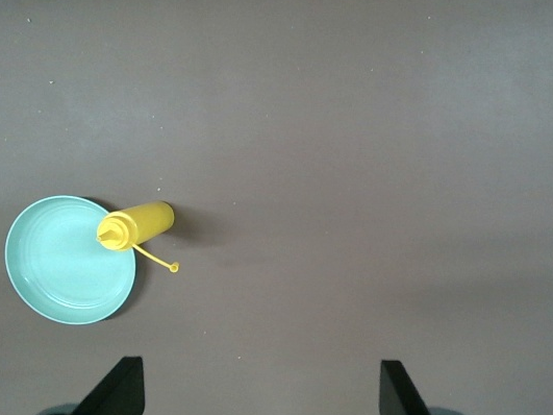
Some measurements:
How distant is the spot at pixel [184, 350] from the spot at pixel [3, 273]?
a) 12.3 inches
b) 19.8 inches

a

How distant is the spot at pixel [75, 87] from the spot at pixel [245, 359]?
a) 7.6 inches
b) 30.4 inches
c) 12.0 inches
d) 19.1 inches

d

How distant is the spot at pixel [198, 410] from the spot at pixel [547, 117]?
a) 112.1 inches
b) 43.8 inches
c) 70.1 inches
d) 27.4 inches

d

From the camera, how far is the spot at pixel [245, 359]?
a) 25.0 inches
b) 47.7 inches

a

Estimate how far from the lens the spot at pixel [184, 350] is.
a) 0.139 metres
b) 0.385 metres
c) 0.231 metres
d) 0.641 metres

d

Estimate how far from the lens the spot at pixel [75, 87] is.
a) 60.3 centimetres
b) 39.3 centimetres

a

